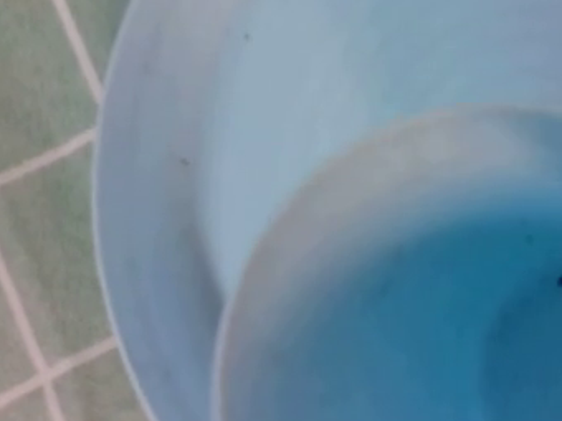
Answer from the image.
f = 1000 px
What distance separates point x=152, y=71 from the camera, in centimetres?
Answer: It's about 24.1 centimetres away.
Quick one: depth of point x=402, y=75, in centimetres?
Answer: Its depth is about 23.0 centimetres.
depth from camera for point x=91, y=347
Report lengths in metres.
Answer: 0.261 metres.
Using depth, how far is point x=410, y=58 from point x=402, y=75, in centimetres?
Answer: The distance is about 0.4 centimetres.
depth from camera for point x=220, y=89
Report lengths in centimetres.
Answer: Close to 24.3 centimetres.
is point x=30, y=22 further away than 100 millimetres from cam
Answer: yes
